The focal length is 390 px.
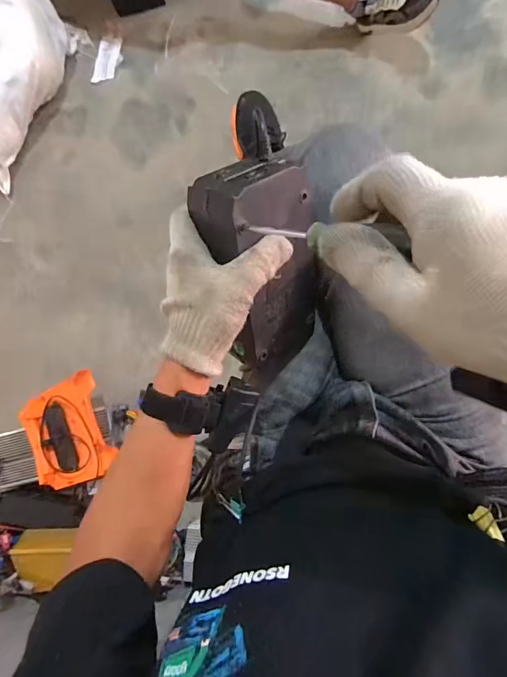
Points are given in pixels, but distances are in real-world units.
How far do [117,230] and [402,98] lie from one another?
87.4cm

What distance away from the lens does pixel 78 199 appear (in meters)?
1.103

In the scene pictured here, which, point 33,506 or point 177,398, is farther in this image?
point 33,506

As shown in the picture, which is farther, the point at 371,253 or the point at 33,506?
the point at 33,506

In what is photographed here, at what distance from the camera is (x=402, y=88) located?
3.515 ft

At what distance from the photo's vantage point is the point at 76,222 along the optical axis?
110.8 cm

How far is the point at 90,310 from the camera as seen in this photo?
110.8cm

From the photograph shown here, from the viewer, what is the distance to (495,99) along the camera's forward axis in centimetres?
106.3

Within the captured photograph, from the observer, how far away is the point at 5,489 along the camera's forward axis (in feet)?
3.205

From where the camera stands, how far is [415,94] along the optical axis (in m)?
1.065

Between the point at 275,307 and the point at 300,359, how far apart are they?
9.2cm

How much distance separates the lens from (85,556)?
0.310m

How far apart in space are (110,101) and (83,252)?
47.5 cm

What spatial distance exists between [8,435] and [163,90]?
106.5 centimetres

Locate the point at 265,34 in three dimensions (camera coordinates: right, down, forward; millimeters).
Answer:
(35, -884, 1131)

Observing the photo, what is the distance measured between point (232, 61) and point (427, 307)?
1236 mm

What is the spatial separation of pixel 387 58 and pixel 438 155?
29.6 cm

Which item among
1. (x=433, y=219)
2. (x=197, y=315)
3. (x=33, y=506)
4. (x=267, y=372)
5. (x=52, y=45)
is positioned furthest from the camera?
(x=52, y=45)

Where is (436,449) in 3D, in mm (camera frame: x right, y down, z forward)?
(181, 110, 383)

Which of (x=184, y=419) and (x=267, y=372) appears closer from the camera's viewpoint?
(x=184, y=419)

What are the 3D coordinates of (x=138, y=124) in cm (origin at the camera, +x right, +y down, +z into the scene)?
(-33.6, -62.3, 113.3)

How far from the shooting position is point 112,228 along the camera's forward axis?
1.093 metres

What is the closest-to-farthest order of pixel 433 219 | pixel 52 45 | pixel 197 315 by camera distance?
pixel 433 219
pixel 197 315
pixel 52 45
